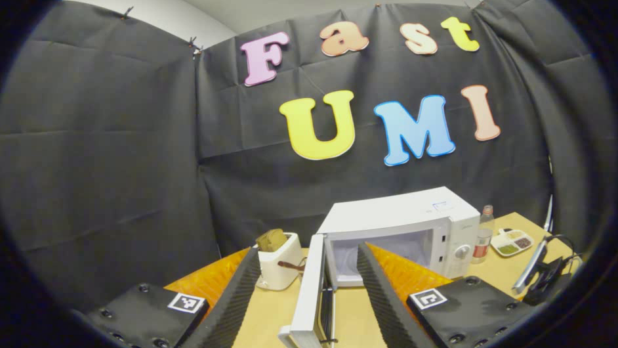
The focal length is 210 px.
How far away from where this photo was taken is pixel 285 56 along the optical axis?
94.8 cm

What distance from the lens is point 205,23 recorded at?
166.2cm

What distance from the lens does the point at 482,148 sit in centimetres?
75.7

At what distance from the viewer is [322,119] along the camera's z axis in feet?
3.02

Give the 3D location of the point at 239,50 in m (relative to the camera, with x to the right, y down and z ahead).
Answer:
(-0.408, -0.815, 0.980)

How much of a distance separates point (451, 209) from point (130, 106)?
1272mm

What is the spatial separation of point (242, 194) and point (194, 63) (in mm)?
977

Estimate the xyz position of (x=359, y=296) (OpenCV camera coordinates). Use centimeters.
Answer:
(15.4, 43.1, 53.0)

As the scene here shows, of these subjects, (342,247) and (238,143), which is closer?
(342,247)

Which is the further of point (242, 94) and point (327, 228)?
point (242, 94)

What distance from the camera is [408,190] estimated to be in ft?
2.84

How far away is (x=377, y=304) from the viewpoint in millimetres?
90

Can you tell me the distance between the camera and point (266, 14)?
6.195ft

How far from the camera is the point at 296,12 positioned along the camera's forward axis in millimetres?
1868

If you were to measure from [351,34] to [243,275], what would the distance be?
120.7 cm

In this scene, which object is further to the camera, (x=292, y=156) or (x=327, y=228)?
(x=292, y=156)

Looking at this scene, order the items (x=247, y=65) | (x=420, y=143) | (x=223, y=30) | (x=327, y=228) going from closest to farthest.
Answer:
(x=327, y=228)
(x=420, y=143)
(x=247, y=65)
(x=223, y=30)

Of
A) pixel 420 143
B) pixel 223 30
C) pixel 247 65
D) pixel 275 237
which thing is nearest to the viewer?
pixel 275 237

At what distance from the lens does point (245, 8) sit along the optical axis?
1.73m

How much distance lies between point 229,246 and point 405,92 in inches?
50.55

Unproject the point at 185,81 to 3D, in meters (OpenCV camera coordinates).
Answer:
(-0.706, -0.580, 0.936)

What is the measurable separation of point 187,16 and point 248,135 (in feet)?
6.89

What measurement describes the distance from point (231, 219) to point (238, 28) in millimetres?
2803
